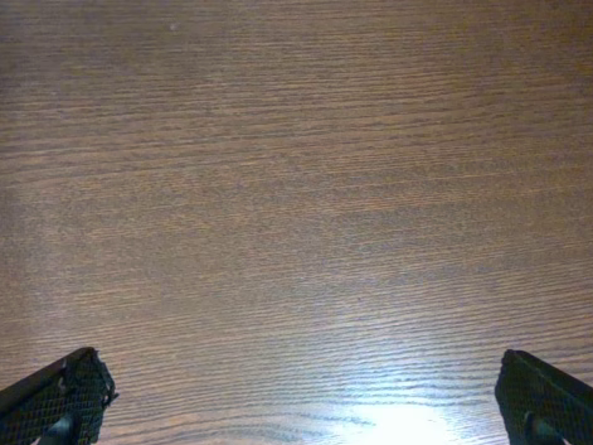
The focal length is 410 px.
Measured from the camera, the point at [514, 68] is 0.27 metres away.
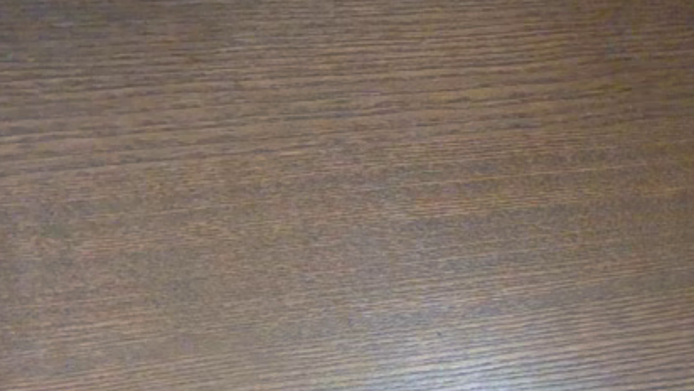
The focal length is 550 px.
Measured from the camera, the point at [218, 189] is 0.24 metres away.
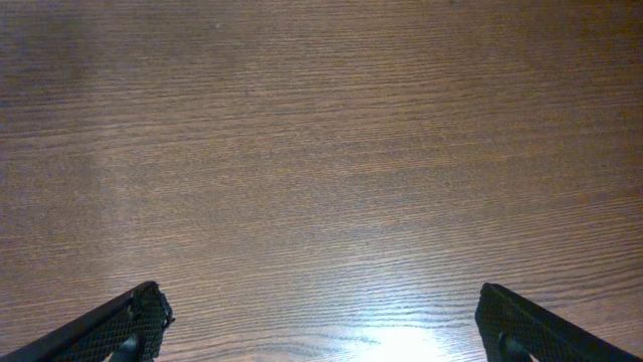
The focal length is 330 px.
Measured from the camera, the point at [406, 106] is 0.26 metres away.
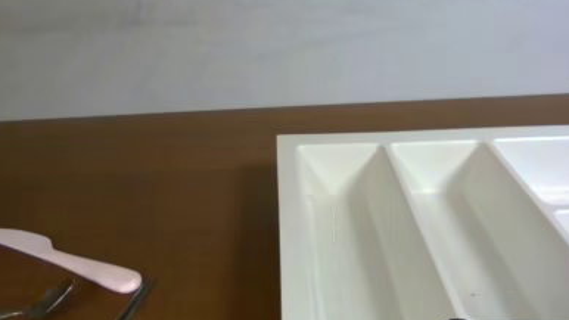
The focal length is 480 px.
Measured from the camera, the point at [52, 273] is 0.35 metres away.
